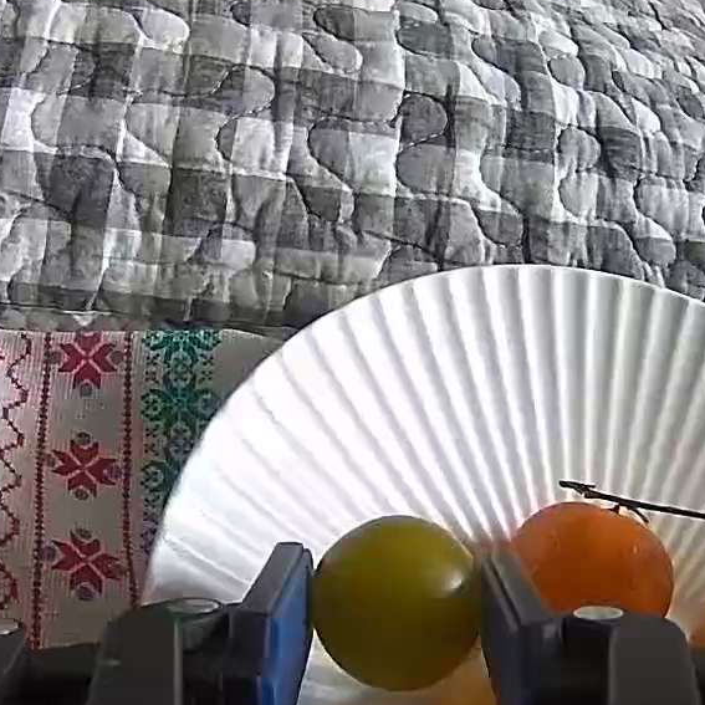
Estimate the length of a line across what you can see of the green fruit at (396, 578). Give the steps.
Real span ≈ 2.8 cm
Edges: (396, 516), (396, 689)
Span in the image = 689 − 516 = 173 px
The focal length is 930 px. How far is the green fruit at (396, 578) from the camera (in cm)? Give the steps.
Depth = focal length × real span / span in the image = 930 × 2.8 / 173 = 15.1 cm
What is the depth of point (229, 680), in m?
0.10
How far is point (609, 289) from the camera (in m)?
0.24
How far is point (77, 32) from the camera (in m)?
0.23
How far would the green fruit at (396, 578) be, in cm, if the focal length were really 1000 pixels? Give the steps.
Depth = focal length × real span / span in the image = 1000 × 2.8 / 173 = 16.2 cm
